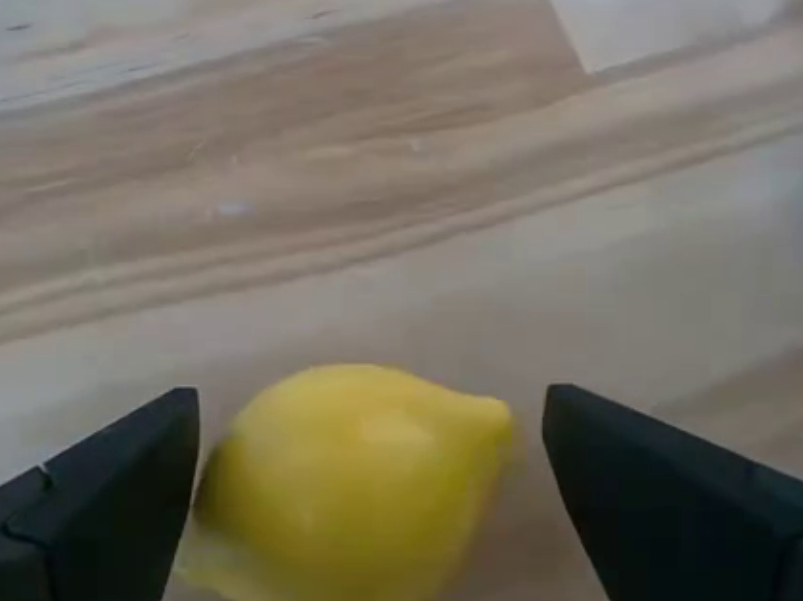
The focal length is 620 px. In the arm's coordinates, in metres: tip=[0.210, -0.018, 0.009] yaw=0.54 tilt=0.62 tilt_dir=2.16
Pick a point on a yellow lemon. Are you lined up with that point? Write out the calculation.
Yellow lemon: pixel (351, 489)
Spot straight below the gripper: (385, 408)
Error right in the image ≈ -0.006 m
Error up in the image ≈ -0.014 m
Image right, in the arm's axes = (cos(yaw), sin(yaw)) = (cos(0.54), sin(0.54)) = (0.858, 0.514)
Image up, in the arm's axes = (-sin(yaw), cos(yaw)) = (-0.514, 0.858)
Move = error right × image right + error up × image up = -0.006 × (0.858, 0.514) + (-0.014) × (-0.514, 0.858) = (0.002, -0.015) m
Goal = tip + move = (0.210, -0.018) + (0.002, -0.015) = (0.212, -0.033) m
Length of the move = √(0.002² + (-0.015)²) = 0.015 m
Lined up (within 0.02 m)? 0.015 < 0.02, so yes
